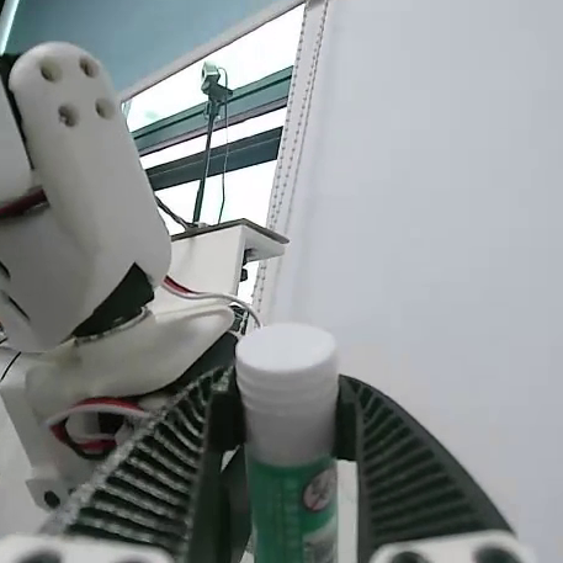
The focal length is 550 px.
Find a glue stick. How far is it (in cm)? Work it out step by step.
Location: (287, 466)
Opposite edges: (247, 442), (333, 442)
Span in the image = 333 − 247 = 86 px
Real span ≈ 1.8 cm
Distance from the camera = focal length × real span ÷ span in the image = 550 × 1.8 ÷ 86 = 11.5 cm
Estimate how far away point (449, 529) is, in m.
0.080
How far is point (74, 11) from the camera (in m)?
1.427
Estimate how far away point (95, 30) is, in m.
1.298
